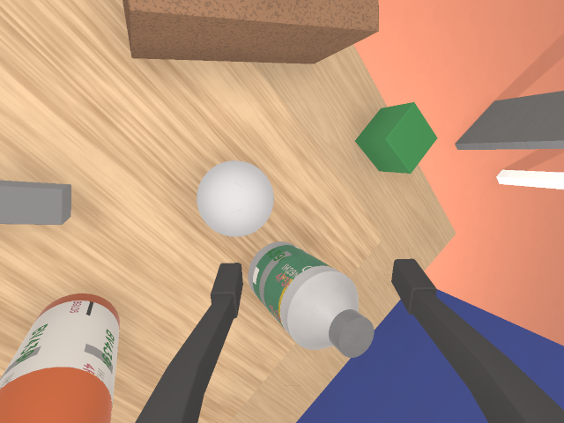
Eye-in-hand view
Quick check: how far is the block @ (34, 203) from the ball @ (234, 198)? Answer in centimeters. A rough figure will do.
14
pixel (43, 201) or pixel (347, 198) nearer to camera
pixel (43, 201)
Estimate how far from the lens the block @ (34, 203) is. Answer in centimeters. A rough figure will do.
22
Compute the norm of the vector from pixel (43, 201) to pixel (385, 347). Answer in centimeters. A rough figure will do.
65
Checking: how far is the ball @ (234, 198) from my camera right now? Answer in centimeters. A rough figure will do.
25
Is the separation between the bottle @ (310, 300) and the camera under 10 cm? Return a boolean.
false
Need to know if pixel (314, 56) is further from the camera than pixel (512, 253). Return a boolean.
false
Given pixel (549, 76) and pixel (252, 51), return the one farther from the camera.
pixel (549, 76)
